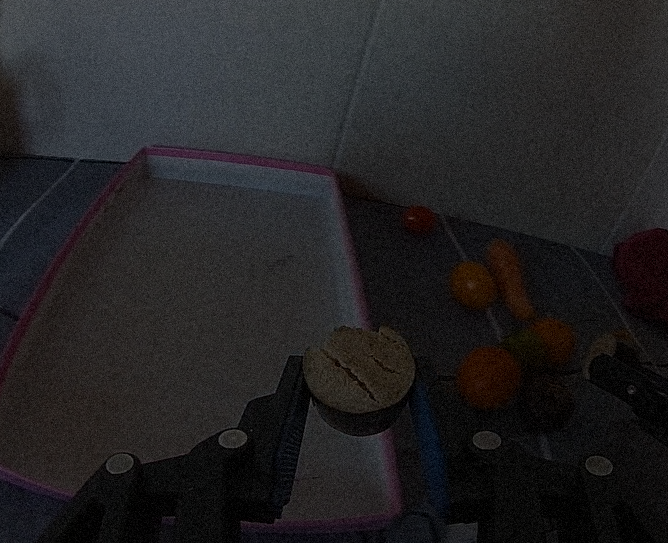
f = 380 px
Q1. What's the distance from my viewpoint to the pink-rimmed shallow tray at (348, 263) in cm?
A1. 25.0

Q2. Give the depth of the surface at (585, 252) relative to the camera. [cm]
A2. 42.4

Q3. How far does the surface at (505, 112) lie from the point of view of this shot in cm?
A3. 32.0

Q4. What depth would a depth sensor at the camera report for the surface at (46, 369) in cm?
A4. 16.0

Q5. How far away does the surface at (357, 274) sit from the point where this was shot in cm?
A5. 23.9

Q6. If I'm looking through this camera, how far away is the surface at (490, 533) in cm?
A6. 5.1

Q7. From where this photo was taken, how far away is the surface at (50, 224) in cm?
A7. 24.6

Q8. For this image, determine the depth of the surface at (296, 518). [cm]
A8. 14.3

